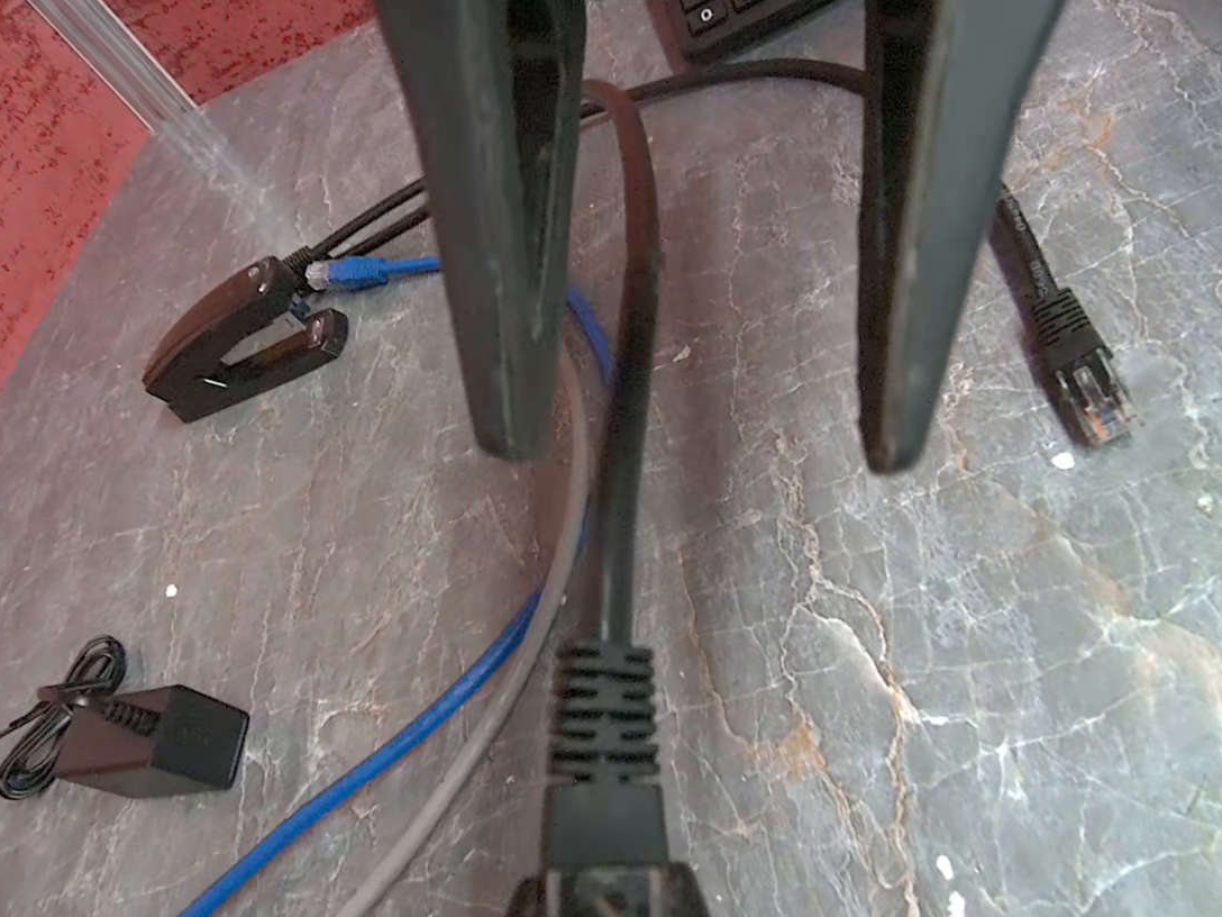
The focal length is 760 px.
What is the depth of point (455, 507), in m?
0.288
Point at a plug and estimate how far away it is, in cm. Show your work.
Position in the image: (1083, 380)
Opposite edges: (1048, 294), (1109, 440)
Size in the image = sqrt((1109 - 1048)^2 + (440 - 294)^2) = 158 px
Physical size ≈ 4.3 cm
Distance = focal length * physical size / size in the image = 760 * 4.3 / 158 = 20.7 cm
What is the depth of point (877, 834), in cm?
17.6
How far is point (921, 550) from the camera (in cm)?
20.4
